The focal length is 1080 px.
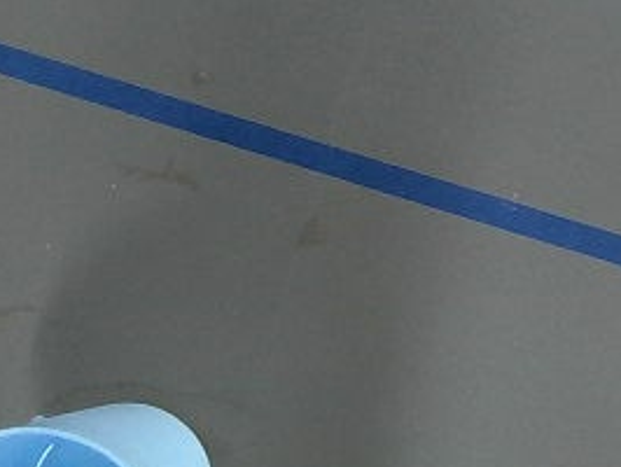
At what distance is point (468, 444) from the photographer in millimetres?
367

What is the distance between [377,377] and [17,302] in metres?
0.125

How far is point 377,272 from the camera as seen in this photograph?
0.368 metres

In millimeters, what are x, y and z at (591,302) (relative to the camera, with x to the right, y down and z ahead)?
(95, 24, 357)

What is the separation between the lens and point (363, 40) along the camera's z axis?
36.4 cm

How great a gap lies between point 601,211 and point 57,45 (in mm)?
193

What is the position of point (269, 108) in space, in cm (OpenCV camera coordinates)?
(-1.4, -4.3, 37.1)

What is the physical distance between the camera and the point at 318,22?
36.6cm

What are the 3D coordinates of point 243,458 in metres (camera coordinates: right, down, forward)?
(-0.022, 0.077, 0.379)

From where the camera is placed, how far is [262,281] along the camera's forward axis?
1.229ft

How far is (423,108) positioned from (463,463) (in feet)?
0.399

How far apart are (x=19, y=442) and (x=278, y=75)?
14.1 cm

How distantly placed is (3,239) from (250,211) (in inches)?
3.35

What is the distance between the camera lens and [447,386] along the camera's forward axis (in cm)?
36.6

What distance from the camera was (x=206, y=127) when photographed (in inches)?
14.74

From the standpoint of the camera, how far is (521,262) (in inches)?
14.17

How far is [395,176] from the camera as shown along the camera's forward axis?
0.365 m
